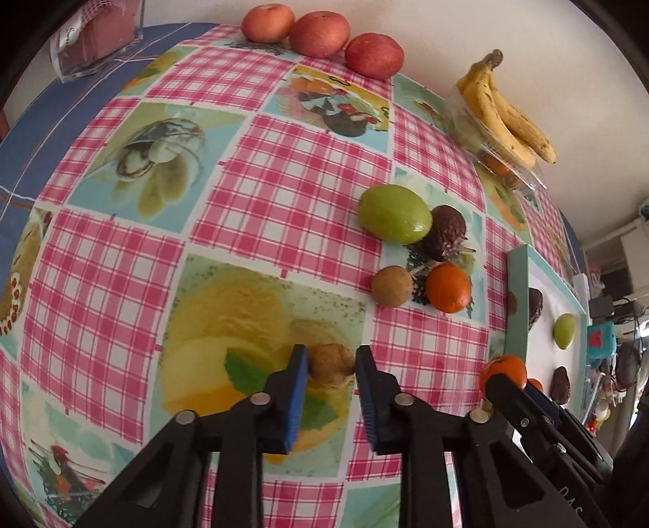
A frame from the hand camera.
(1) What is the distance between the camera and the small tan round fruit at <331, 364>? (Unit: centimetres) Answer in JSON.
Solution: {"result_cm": 11.8}
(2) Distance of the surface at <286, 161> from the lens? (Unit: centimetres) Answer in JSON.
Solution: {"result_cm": 16.1}
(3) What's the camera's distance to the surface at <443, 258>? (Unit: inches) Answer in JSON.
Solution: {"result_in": 6.8}
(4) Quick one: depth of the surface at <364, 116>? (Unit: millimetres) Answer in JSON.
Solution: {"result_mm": 200}
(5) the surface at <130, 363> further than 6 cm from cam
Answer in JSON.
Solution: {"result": true}
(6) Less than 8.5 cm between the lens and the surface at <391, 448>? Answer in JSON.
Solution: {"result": true}
